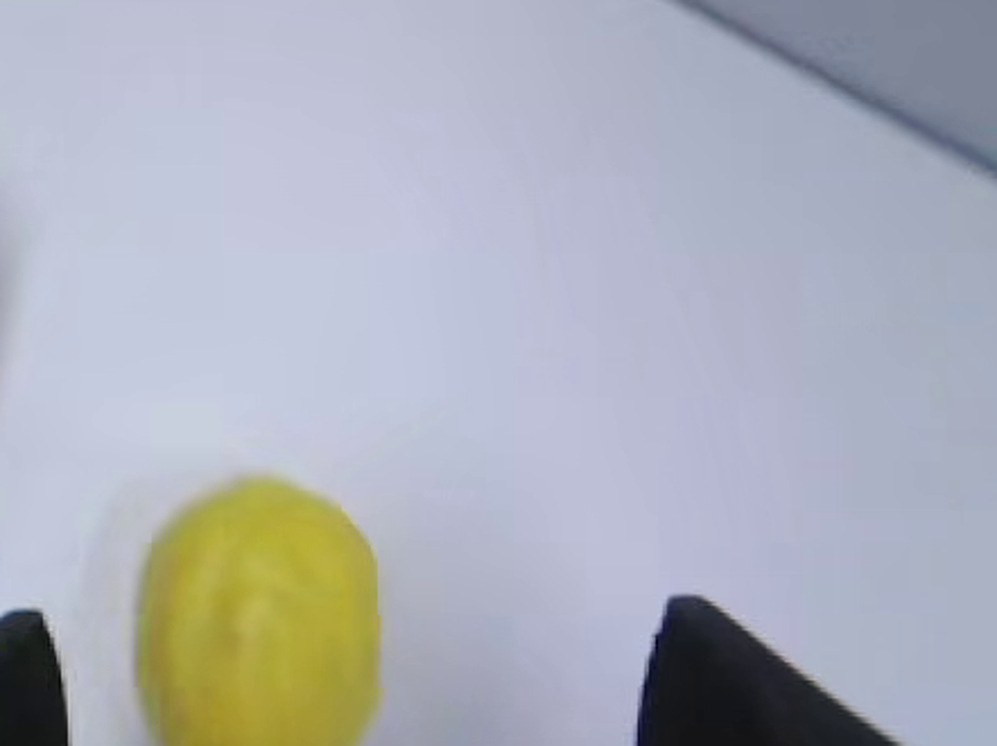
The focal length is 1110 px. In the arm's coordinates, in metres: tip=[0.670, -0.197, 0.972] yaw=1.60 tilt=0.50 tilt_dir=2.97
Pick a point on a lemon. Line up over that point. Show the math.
Lemon: at (258, 638)
Where the gripper would land: (293, 617)
Gap right in the picture ≈ -0.007 m
Gap up in the picture ≈ -0.004 m
Picture right, in the arm's axes = (cos(yaw), sin(yaw)) = (cos(1.60), sin(1.60)) = (-0.029, 1.000)
Picture up, in the arm's axes = (-sin(yaw), cos(yaw)) = (-1.000, -0.029)
Move = gap right · picture right + gap up · picture up = -0.007 · (-0.029, 1.000) + (-0.004) · (-1.000, -0.029) = (0.004, -0.007) m
New position = tip + move = (0.670, -0.197) + (0.004, -0.007) = (0.674, -0.204) m
Length of the move = √(0.004² + (-0.007)²) = 0.008 m
Lined up before the move (within 0.02 m)? 0.008 < 0.02, so yes
